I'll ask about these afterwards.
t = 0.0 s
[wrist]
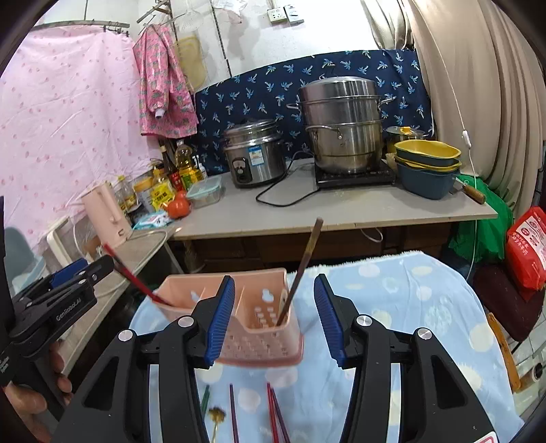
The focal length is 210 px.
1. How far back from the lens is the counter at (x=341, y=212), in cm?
Around 55.9cm.
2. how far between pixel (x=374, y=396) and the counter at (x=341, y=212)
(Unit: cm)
Around 55.0cm.
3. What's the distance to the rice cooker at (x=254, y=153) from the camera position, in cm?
Around 76.1cm.
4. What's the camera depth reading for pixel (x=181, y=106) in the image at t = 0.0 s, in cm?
Around 88.0cm.
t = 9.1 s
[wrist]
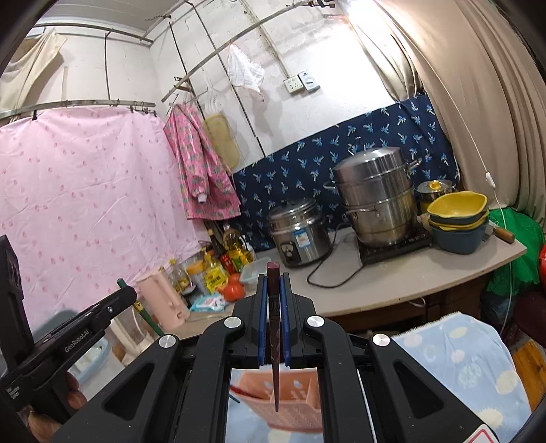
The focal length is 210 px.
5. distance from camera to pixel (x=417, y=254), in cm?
Around 60.4cm.
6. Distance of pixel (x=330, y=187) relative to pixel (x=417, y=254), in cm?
Around 52.9cm.
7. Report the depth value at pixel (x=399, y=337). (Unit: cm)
Around 39.1cm.
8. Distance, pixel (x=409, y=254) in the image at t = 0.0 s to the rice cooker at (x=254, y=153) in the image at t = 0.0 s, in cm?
Around 62.2cm.
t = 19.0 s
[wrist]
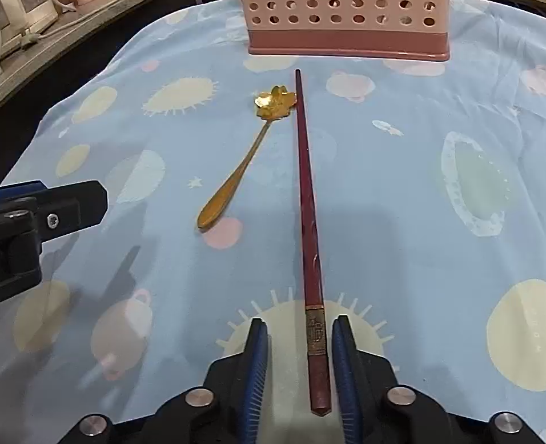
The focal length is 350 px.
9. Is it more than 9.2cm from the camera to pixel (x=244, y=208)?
Yes.
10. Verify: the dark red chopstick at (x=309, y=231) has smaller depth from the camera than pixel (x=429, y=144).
Yes.
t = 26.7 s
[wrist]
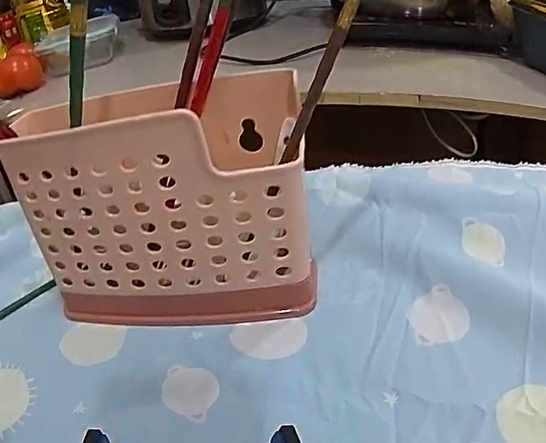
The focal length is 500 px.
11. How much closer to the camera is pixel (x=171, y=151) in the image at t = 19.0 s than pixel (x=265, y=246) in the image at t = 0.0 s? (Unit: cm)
46.4cm.
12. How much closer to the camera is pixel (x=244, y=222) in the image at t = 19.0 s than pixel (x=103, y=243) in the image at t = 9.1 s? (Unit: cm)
49.3cm.
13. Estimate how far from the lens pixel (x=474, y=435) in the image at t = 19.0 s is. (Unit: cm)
Around 6.1cm.
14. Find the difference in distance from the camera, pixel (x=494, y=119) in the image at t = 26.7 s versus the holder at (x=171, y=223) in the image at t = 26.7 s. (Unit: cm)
Around 34.4cm.
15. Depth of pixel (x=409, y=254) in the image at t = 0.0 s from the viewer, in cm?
Around 40.3cm.
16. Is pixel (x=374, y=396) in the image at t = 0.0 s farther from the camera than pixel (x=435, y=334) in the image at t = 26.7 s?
No.
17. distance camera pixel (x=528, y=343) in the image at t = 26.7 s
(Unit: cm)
Around 27.7cm.
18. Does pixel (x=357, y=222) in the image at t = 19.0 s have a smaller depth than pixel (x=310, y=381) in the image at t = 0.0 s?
Yes.
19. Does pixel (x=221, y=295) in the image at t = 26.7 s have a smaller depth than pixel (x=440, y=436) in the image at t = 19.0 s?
No.
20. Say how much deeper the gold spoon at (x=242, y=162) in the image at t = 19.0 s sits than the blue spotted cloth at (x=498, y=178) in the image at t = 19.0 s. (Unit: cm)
Around 4.3cm.
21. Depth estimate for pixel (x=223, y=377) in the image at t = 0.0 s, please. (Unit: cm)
Around 26.7cm.
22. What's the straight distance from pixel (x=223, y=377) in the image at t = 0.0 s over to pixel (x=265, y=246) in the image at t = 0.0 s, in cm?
Around 45.9cm.
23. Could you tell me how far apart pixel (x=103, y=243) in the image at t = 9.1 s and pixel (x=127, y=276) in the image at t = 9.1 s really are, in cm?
Around 17.5cm.
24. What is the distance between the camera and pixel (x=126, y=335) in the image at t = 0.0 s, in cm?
Around 6.0cm.
